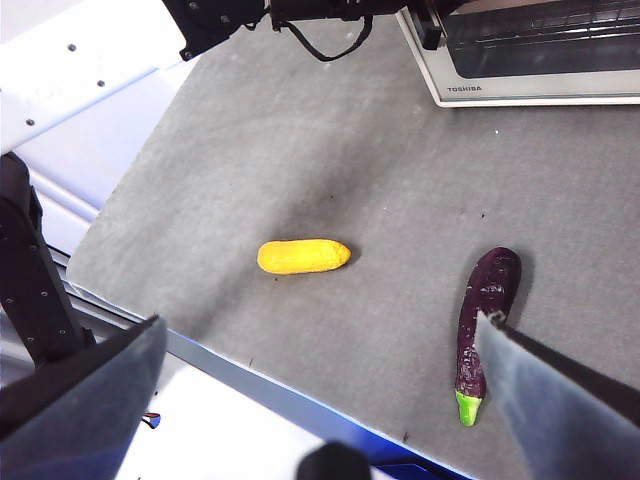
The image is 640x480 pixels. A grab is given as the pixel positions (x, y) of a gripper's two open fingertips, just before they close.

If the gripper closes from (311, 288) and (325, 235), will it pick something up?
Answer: Yes

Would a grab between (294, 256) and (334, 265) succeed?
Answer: No

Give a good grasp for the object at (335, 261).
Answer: [[298, 288], [314, 236]]

